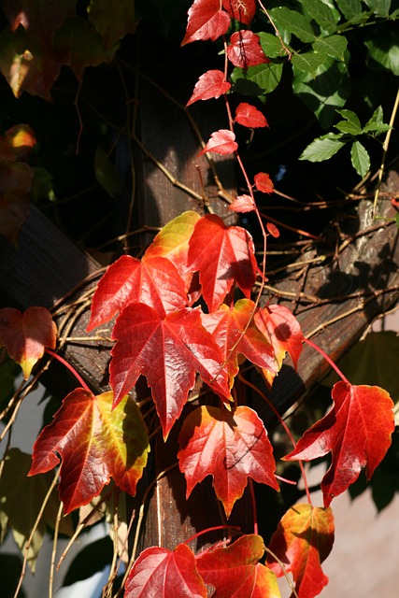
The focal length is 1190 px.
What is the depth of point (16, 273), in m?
1.01
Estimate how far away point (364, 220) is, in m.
1.07
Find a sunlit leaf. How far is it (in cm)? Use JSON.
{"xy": [225, 451], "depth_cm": 94.2}
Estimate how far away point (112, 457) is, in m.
0.94
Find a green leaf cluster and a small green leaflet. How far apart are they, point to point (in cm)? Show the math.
Green leaf cluster: pixel (348, 137), depth ~ 99.9 cm
Small green leaflet: pixel (360, 159), depth ~ 98.1 cm
Offset across the image ~ 2.2 cm
Depth offset = 99.9 - 98.1 = 1.8 cm
Distance = sqrt(offset across the image**2 + depth offset**2) = sqrt(2.2**2 + 1.8**2) = 2.8 cm
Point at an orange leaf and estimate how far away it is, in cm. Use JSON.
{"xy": [92, 447], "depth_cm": 94.2}
